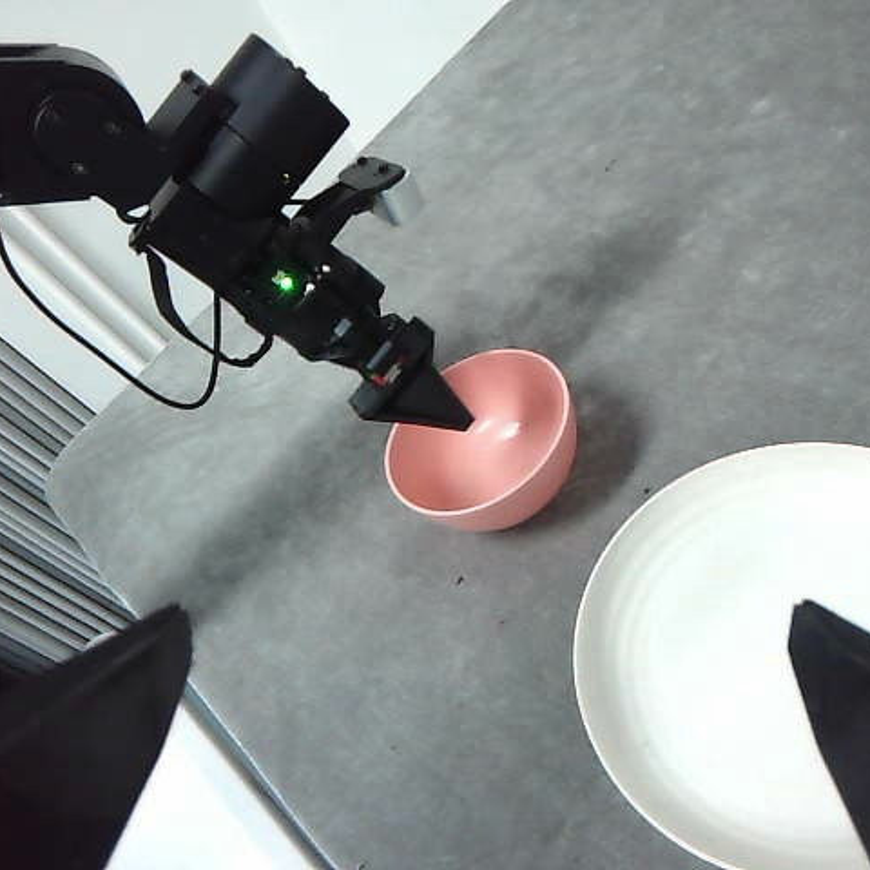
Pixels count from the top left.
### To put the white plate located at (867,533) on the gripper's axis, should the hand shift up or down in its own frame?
down

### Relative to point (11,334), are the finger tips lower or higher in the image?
lower

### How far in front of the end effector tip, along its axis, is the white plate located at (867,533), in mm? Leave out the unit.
240

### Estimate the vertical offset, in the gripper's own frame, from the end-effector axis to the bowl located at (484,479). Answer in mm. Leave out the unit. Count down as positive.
142

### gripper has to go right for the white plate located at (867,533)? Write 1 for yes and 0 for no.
1

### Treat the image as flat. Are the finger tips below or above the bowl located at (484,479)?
below

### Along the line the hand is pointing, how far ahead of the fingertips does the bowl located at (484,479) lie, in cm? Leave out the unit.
36.5

